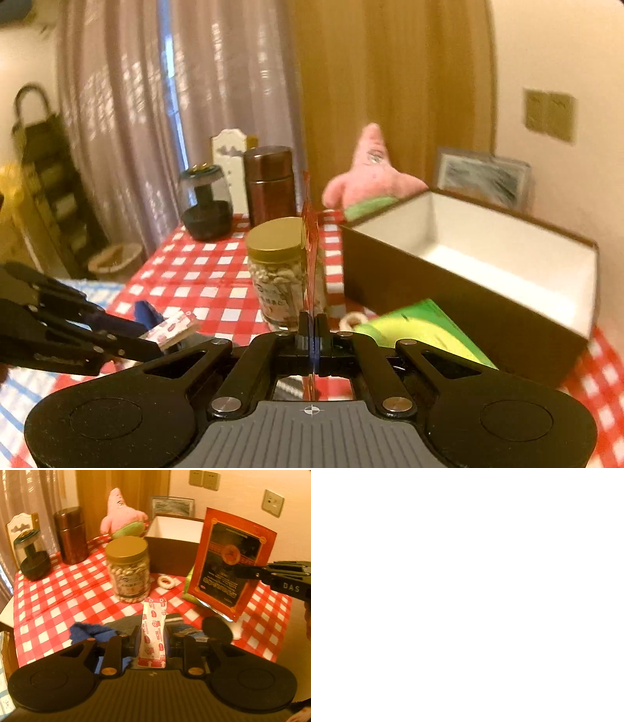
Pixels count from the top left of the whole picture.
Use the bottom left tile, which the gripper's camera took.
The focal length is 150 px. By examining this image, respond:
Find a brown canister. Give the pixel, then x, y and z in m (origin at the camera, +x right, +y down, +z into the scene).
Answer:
(71, 534), at (-0.275, -0.199, 0.398)

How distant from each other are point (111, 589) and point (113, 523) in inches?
11.06

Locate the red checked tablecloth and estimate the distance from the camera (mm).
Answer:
[56,596], 359 mm

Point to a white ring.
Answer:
(166, 581)

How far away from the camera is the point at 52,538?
1.085 m

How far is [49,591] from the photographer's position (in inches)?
14.61

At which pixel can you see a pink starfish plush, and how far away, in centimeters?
[121, 513], 49.8 centimeters

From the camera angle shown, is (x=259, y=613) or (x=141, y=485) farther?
(x=141, y=485)

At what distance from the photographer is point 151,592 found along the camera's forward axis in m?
0.395

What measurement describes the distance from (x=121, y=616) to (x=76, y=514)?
1.163 ft

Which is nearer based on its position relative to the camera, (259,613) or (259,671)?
(259,671)

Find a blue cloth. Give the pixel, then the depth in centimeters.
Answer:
(90, 630), 21.4 centimeters

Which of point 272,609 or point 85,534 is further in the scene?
point 85,534

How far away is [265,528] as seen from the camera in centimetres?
13.8

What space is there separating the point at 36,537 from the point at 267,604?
774mm

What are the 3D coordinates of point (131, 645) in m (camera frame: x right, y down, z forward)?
(-0.016, 0.034, 0.097)

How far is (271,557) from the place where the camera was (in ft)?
1.494

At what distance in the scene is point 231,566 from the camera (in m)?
0.197

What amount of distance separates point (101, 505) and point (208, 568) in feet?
1.842

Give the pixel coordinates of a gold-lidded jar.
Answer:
[128, 568]

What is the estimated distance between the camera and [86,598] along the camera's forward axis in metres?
0.365

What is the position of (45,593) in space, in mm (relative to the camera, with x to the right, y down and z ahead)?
(-335, -4, 360)

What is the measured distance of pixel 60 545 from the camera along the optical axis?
16.33 inches
